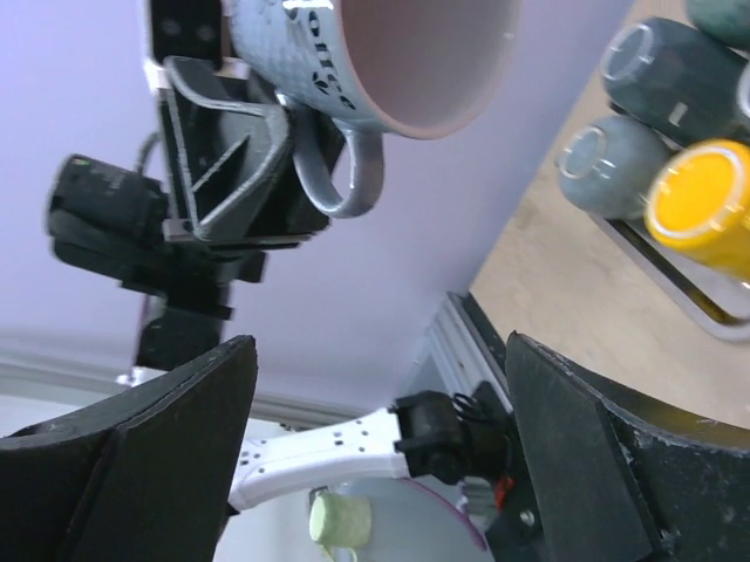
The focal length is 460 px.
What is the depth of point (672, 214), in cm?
34.1
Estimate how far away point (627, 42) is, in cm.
39.3
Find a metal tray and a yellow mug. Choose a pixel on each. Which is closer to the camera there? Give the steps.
Metal tray: pixel (715, 299), depth ≈ 38.2 cm
Yellow mug: pixel (699, 196), depth ≈ 32.5 cm
Comparison: 32.5 < 38.2
Closer to the camera: yellow mug
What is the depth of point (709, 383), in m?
0.37
